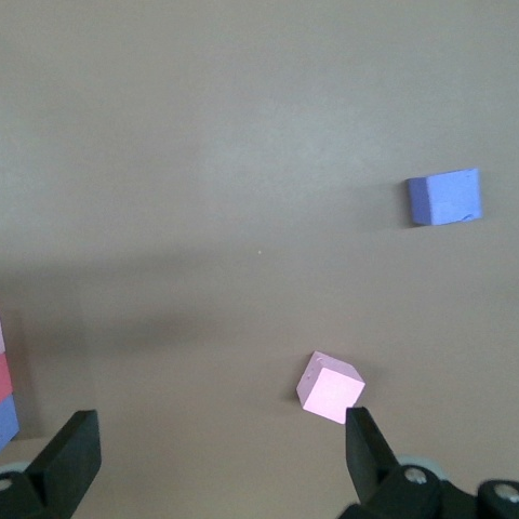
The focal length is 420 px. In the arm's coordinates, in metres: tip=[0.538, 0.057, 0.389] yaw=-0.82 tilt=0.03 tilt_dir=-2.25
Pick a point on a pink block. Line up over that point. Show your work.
Pink block: at (331, 384)
Spot straight below the gripper: (238, 261)
Offset right in the image ≈ 0.116 m
Offset up in the image ≈ -0.149 m
Image right, in the arm's axes = (cos(yaw), sin(yaw)) = (cos(-0.82), sin(-0.82)) = (0.682, -0.731)
Image up, in the arm's axes = (-sin(yaw), cos(yaw)) = (0.731, 0.682)
Move = offset right × image right + offset up × image up = 0.116 × (0.682, -0.731) + (-0.149) × (0.731, 0.682) = (-0.030, -0.186) m
Target = tip + move = (0.538, 0.057) + (-0.030, -0.186) = (0.508, -0.129) m
Length of the move = √((-0.030)² + (-0.186)²) = 0.188 m
Already lined up (within 0.02 m)? 0.188 ≥ 0.02, so no
